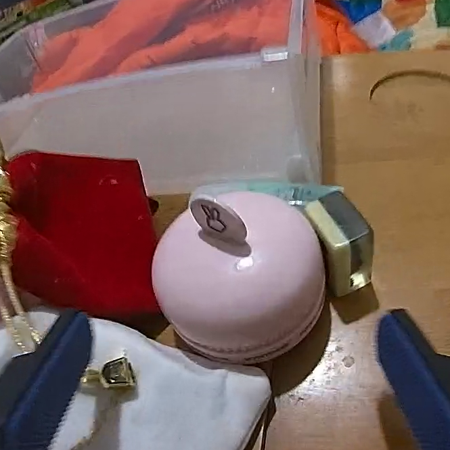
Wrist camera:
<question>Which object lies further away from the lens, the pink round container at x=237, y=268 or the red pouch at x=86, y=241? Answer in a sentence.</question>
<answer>Between the pink round container at x=237, y=268 and the red pouch at x=86, y=241, the object deeper in the scene is the red pouch.</answer>
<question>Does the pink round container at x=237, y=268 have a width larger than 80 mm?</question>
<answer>No</answer>
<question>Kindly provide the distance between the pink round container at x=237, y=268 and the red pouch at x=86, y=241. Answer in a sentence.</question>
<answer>The actual distance between the pink round container at x=237, y=268 and the red pouch at x=86, y=241 is close to 2.6 in.</answer>
